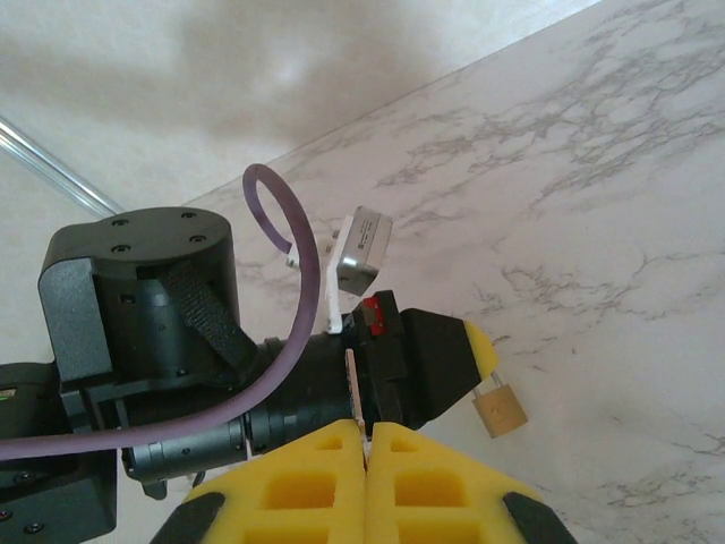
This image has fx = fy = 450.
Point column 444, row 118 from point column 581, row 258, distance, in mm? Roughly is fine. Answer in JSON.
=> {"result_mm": 269}
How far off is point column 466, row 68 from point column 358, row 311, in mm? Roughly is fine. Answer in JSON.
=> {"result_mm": 446}
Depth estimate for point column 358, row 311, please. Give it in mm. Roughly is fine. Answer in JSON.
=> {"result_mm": 220}
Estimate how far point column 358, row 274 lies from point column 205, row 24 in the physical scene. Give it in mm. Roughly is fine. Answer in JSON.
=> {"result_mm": 484}
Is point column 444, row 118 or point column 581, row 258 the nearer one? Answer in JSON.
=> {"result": "point column 581, row 258"}
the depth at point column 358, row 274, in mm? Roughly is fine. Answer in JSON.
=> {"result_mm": 245}
